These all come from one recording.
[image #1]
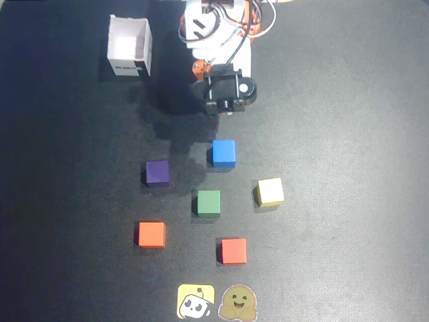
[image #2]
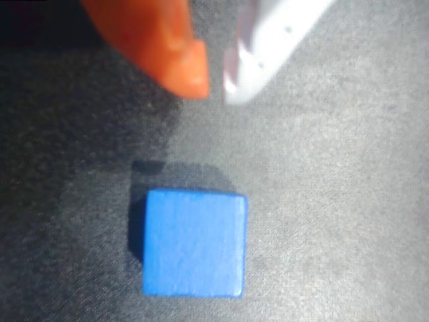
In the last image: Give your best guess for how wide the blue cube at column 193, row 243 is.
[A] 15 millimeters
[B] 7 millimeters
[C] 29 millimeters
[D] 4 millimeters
C
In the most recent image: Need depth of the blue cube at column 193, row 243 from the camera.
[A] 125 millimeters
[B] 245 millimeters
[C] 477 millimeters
A
